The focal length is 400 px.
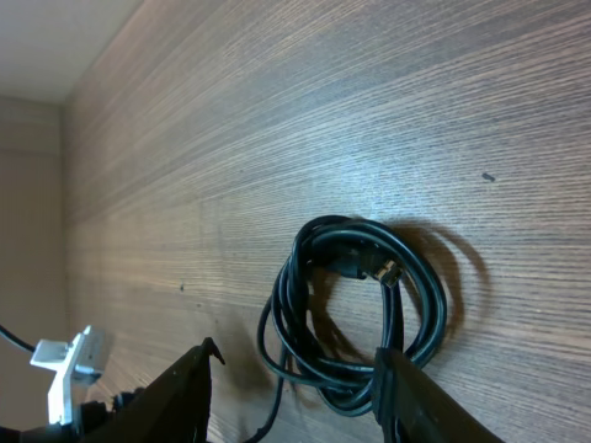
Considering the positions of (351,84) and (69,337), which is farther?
(69,337)

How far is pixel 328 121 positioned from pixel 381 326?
0.475 feet

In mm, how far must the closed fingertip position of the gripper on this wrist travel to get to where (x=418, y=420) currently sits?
34

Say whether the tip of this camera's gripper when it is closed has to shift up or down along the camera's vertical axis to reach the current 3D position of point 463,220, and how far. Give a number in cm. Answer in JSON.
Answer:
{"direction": "up", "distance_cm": 3.5}

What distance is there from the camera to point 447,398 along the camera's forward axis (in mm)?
69

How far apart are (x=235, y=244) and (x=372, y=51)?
206 mm

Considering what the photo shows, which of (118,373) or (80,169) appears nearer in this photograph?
(118,373)

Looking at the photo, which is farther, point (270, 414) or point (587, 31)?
point (270, 414)

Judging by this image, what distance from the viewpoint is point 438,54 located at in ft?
0.723

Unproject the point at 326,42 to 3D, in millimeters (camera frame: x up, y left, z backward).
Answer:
(128, -22, -283)

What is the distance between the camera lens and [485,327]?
0.204m

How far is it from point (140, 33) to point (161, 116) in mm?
138

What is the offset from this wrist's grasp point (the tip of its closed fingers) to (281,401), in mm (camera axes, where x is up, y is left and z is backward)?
(-114, 12, -234)

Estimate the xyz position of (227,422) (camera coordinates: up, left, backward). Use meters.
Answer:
(-0.199, 0.067, -0.393)

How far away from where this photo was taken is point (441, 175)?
0.221 m

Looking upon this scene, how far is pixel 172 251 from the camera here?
1.558 ft

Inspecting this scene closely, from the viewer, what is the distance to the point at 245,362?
14.43 inches

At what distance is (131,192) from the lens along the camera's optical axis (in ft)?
1.873

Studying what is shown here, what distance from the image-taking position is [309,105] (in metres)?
0.297

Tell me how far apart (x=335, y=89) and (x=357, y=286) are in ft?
0.448

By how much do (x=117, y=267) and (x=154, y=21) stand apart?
361mm

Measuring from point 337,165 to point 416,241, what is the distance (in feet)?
0.259

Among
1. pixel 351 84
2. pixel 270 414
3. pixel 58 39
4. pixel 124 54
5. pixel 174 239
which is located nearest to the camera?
pixel 351 84

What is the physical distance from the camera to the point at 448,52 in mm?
216

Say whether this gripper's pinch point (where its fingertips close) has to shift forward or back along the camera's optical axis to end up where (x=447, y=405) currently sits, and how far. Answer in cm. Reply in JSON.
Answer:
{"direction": "back", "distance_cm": 2.9}

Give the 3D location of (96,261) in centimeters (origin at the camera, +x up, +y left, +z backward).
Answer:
(-7.1, 35.2, -70.5)

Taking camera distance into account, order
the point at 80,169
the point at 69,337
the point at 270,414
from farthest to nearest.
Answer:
the point at 69,337, the point at 80,169, the point at 270,414
